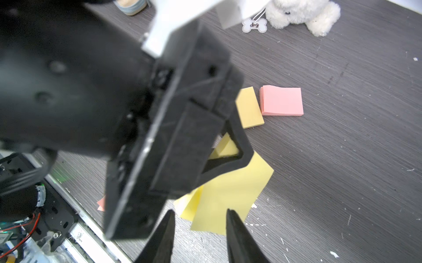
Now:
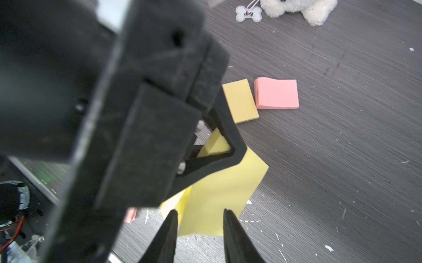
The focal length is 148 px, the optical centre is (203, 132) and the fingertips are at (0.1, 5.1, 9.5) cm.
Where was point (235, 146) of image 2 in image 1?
[244, 150]
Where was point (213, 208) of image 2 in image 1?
[222, 207]
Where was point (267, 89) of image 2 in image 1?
[272, 97]
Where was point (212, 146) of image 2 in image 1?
[222, 149]
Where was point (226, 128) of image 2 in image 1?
[236, 133]
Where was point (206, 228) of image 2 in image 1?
[214, 227]
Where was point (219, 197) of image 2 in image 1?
[228, 197]
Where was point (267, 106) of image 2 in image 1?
[272, 113]
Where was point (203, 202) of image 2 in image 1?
[213, 201]
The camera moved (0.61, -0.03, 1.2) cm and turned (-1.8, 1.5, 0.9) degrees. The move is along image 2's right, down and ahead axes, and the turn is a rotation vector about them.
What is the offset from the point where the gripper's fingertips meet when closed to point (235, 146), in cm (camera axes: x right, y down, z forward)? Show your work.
In image 1: (244, 150)
Lens distortion: small
Corrected for the turn = (244, 150) rotated by (1.8, -1.5, -0.9) degrees = (240, 145)
Shift in x = 240 - 235 = 5 px, too small to triangulate
Estimated depth: about 10.7 cm
Right of the camera = (x - centre x) * depth / focal length = (235 - 203) * 10.7 / 148 = 2.3 cm
Down from the camera = (y - centre y) * depth / focal length = (146 - 132) * 10.7 / 148 = 1.0 cm
Offset = (right, down, depth) - fingertips = (2.3, 1.0, 10.7) - (0.1, 5.1, 9.5) = (2.2, -4.1, 1.2) cm
Between the fingers? no
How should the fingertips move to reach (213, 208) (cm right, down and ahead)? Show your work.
In image 1: (222, 207)
Lens distortion: small
Corrected for the turn = (222, 207) rotated by (1.8, -1.5, -0.9) degrees = (219, 201)
Shift in y = 201 - 208 = -7 px, too small to triangulate
Estimated depth: about 12.6 cm
Right of the camera: about 0.9 cm
Down from the camera: about 6.0 cm
Offset = (right, down, depth) - fingertips = (0.9, 6.0, 12.6) - (0.1, 5.1, 9.5) = (0.8, 0.9, 3.1) cm
Between the fingers? no
